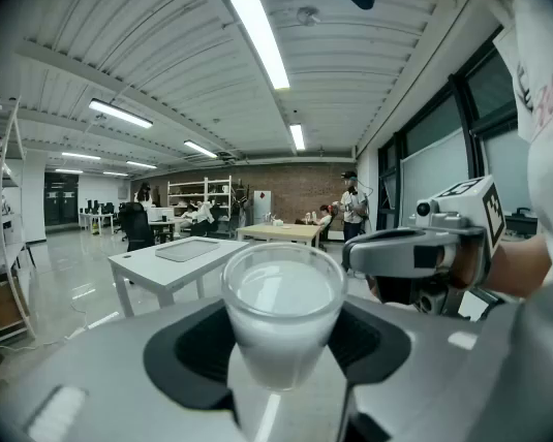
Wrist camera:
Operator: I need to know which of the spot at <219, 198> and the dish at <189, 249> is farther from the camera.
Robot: spot at <219, 198>
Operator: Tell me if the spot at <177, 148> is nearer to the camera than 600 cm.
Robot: yep
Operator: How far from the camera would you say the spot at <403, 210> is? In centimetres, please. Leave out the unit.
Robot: 212
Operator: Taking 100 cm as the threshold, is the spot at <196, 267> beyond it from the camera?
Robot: nope
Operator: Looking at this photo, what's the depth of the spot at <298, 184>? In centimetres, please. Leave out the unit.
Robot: 441
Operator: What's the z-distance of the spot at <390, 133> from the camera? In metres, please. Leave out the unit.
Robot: 2.20
